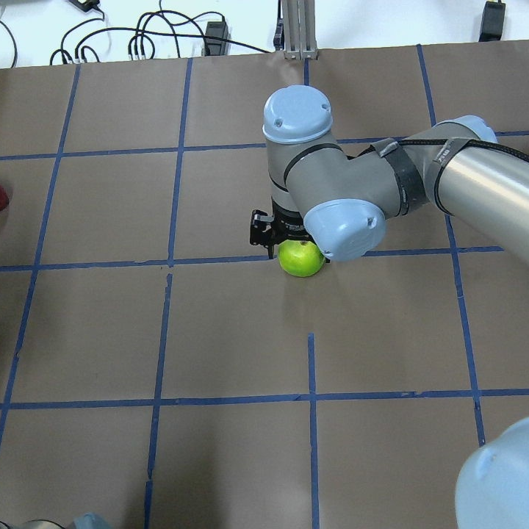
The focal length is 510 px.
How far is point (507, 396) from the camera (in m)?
0.772
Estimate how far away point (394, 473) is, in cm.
73.7
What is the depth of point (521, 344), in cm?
80.1
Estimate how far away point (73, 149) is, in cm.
100.3
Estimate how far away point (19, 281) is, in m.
0.897
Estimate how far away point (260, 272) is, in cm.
87.4
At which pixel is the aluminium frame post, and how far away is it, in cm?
(298, 16), 97.4 cm
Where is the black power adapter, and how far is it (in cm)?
(213, 46), 116.7 cm
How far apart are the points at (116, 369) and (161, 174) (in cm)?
37.5
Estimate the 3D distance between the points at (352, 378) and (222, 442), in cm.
21.9
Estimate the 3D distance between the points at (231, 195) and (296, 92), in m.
0.410
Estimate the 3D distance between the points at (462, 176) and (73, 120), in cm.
85.2
